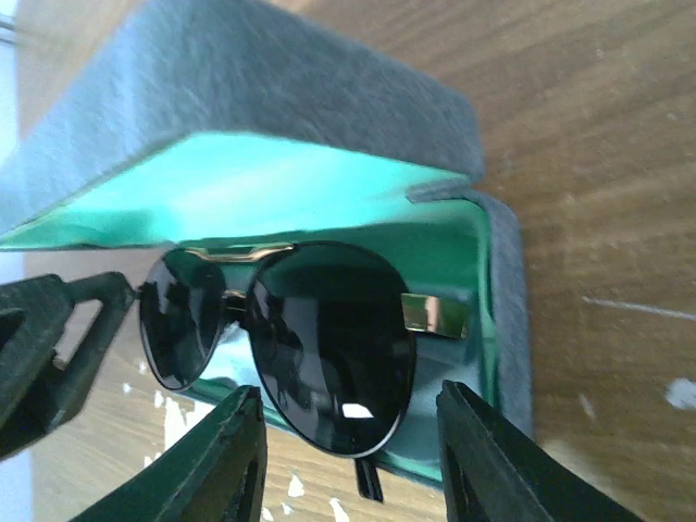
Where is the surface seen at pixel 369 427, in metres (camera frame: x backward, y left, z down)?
(-0.101, -0.005, 0.039)

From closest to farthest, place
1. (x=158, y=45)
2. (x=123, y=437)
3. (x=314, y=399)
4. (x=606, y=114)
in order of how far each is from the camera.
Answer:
1. (x=158, y=45)
2. (x=606, y=114)
3. (x=314, y=399)
4. (x=123, y=437)

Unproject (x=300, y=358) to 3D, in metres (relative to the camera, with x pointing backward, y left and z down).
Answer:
(-0.111, 0.013, 0.025)

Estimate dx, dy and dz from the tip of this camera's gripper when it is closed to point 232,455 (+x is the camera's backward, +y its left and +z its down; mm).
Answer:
(19, 22, 2)

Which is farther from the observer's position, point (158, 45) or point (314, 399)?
point (314, 399)

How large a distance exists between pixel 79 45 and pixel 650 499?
0.450 m

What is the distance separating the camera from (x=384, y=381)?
9.8 centimetres

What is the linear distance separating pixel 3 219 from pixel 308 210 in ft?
0.241

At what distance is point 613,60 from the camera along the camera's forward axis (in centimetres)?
8.6

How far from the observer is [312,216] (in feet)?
0.385

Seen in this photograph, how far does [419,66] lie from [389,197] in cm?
4.4

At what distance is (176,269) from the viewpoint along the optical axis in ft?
0.537

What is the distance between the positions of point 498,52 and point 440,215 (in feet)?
0.141

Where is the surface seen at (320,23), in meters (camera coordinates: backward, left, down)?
(-0.146, 0.010, -0.083)

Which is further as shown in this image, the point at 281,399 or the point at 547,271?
the point at 281,399

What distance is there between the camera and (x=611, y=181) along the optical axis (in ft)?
0.282

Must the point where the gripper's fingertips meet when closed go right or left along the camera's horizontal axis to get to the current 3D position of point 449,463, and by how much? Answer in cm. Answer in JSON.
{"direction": "right", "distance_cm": 2.1}

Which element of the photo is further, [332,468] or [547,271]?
[332,468]

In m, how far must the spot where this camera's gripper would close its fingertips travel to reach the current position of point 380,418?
0.008

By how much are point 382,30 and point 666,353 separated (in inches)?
4.38

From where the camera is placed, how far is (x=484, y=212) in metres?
0.088

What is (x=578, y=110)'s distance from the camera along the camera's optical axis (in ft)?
0.296

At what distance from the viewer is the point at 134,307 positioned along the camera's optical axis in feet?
0.874

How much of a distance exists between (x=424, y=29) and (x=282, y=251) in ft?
0.241

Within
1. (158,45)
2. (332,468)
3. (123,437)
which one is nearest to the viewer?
(158,45)

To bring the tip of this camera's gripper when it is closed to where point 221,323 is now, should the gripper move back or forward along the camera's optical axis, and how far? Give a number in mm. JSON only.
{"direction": "forward", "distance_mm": 48}

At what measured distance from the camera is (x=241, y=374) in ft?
0.545
